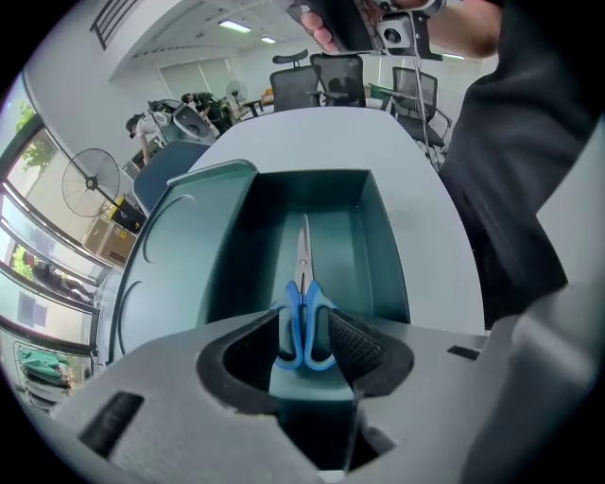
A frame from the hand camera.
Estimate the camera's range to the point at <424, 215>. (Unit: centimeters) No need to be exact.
It's roughly 16 cm from the lens.
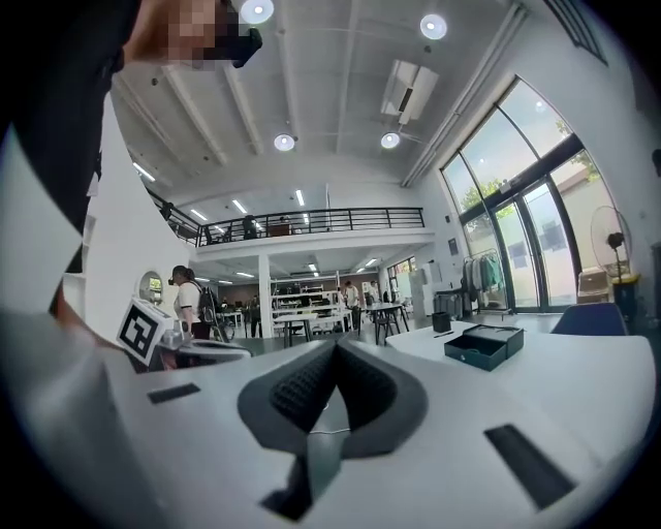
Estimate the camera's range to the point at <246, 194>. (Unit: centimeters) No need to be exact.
It's roughly 604 cm from the lens.
